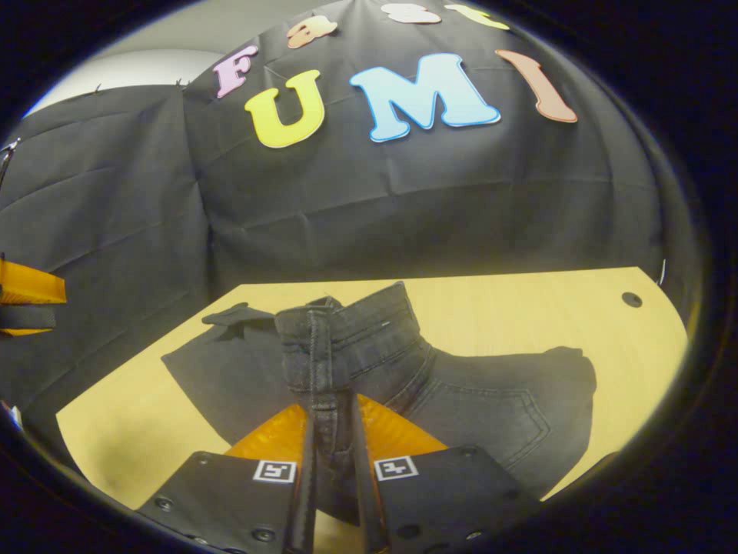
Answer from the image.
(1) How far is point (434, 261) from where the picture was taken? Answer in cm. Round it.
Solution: 64
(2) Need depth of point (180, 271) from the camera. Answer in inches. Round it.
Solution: 37
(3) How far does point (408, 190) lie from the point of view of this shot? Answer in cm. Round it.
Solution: 59
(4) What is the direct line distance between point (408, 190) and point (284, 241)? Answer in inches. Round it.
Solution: 18
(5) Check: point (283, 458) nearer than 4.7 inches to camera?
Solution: Yep.
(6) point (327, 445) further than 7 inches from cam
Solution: Nope.
